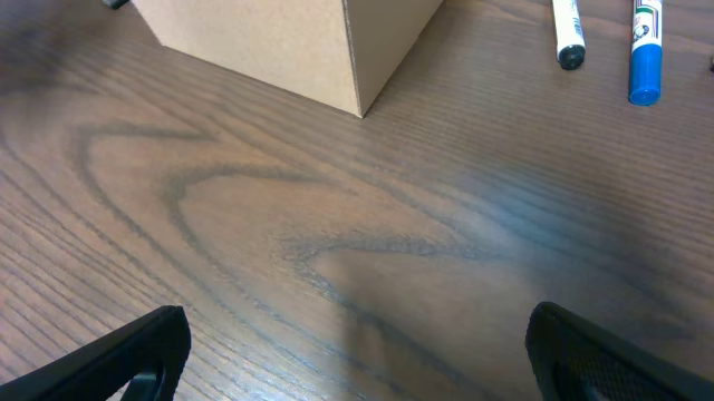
Say the depth of the surface at (228, 281). Round it.
about 20 cm

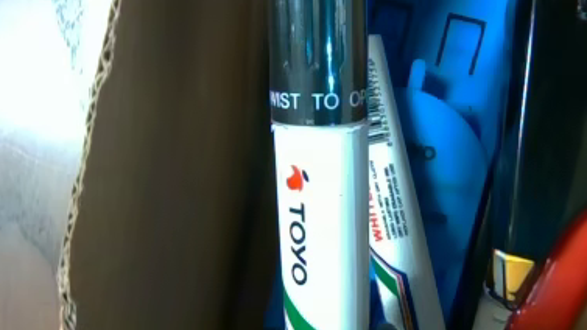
Say the depth of the surface at (298, 246). Round it.
about 8 cm

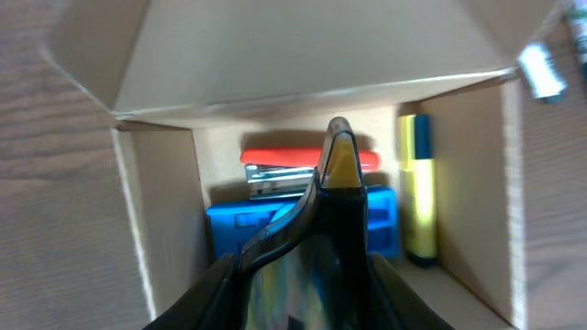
Say the depth of the surface at (38, 60). Round it.
about 23 cm

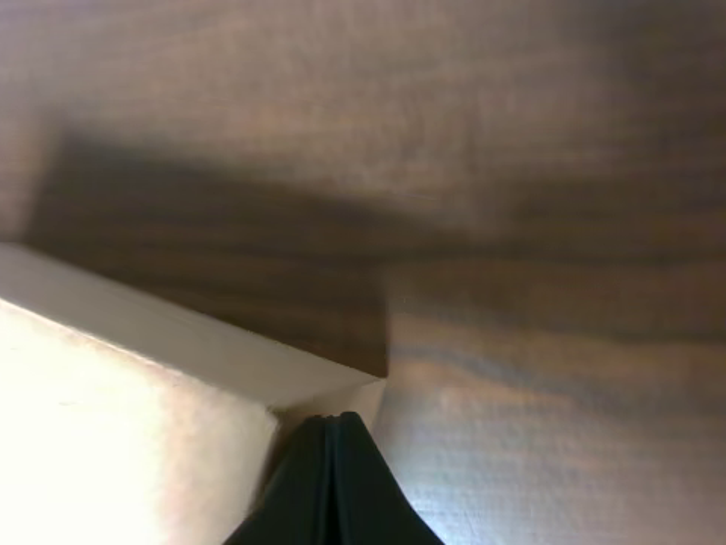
Say the depth of the surface at (124, 485). Round it.
about 10 cm

